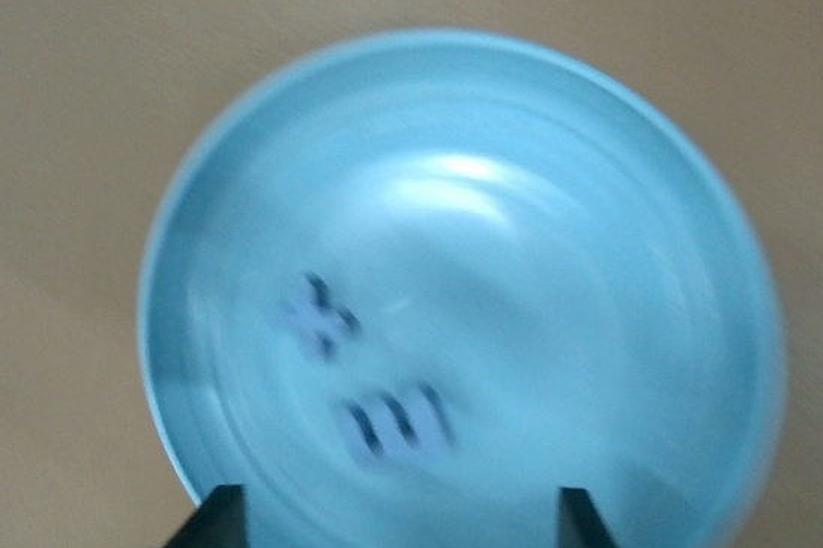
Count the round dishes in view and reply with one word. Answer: One
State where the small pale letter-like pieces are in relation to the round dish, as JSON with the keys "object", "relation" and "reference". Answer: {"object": "small pale letter-like pieces", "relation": "in", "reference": "round dish"}
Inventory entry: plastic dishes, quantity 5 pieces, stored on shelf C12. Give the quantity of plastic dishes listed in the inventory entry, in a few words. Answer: 5 pieces
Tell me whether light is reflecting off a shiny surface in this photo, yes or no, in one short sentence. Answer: Yes, there is a bright reflection on the shiny surface.
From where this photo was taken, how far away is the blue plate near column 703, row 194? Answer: 0.159 m
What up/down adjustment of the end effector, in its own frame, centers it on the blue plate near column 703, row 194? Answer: 0.093 m up
